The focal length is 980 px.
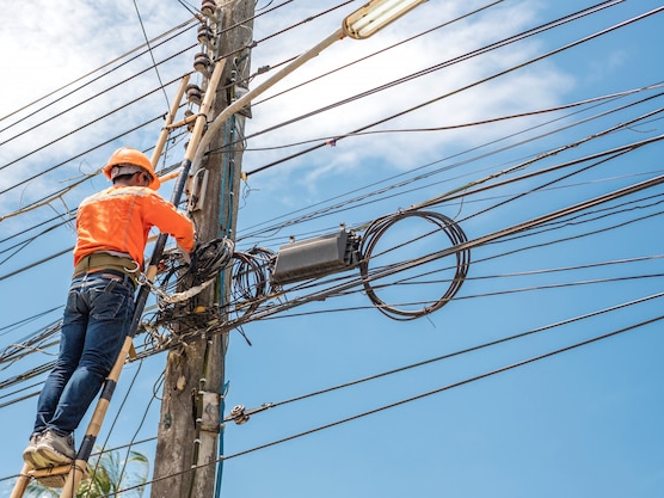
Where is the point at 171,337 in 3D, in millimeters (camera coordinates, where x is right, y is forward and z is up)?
(-1149, 6979, -632)

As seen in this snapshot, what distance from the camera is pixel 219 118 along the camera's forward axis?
24.6ft

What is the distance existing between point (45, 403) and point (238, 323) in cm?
154

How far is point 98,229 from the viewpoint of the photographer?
6.37 m

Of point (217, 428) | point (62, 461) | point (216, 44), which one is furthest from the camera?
point (216, 44)

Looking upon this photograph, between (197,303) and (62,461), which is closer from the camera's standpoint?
(62,461)

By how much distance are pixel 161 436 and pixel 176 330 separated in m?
0.77

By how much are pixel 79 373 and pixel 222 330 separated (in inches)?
49.1

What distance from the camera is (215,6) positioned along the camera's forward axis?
8444 millimetres

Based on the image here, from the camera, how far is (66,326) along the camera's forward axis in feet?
20.4

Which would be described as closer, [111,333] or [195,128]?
[111,333]

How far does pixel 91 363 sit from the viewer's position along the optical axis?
5.97 m

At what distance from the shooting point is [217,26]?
837 centimetres

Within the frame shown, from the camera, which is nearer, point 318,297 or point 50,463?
point 50,463

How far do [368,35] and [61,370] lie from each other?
288 cm

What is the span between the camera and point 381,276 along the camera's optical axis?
6403 millimetres

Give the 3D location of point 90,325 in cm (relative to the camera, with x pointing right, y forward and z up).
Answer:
(-152, 613, -48)

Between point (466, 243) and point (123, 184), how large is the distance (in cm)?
242

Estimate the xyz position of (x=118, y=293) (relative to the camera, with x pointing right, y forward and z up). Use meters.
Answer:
(-1.36, 6.23, -0.28)

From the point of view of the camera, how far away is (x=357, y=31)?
20.7 feet

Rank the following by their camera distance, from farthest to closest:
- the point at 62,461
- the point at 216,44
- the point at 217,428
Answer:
1. the point at 216,44
2. the point at 217,428
3. the point at 62,461

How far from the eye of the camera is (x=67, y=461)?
5.69 meters

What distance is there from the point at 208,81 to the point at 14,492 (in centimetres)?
380
